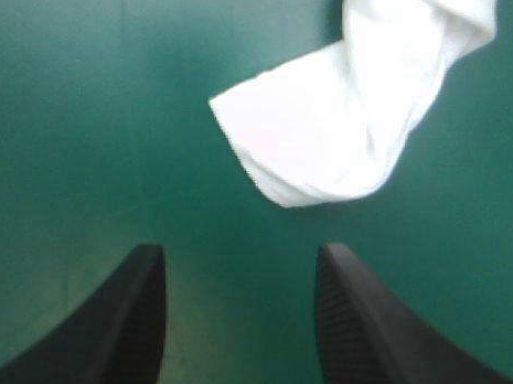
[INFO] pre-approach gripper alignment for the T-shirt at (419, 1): Right: 4.9 cm, up: 5.4 cm
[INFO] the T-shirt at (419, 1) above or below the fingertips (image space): Above
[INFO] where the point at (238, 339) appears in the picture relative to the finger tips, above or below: Below
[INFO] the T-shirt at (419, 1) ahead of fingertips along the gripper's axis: 5.5 cm
